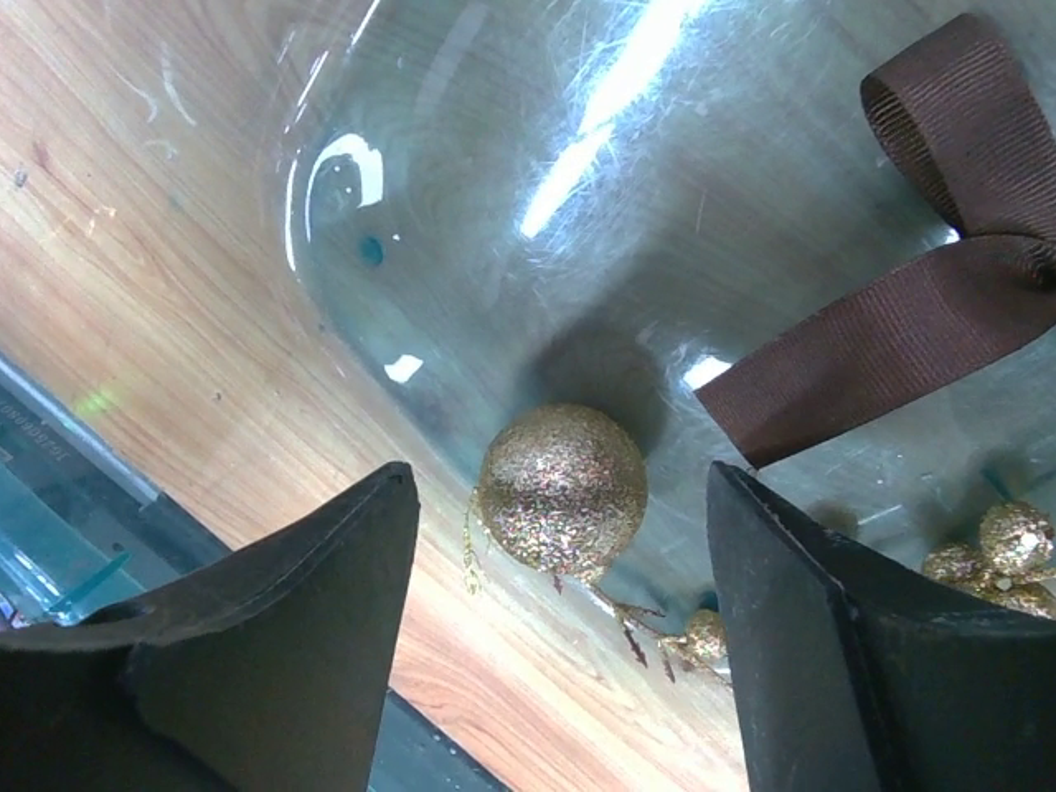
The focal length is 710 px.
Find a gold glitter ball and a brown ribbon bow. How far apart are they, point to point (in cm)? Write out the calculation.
Gold glitter ball: at (560, 499), depth ≈ 14.9 cm
Brown ribbon bow: at (982, 292), depth ≈ 10.5 cm
Difference across the image ≈ 7.3 cm
Depth difference = 14.9 - 10.5 = 4.4 cm
Straight-line distance = √(difference across the image² + depth difference²) = √(7.3² + 4.4²) = 8.5 cm
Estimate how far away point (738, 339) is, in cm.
15.4
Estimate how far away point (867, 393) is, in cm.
10.7
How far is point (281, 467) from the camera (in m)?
0.224
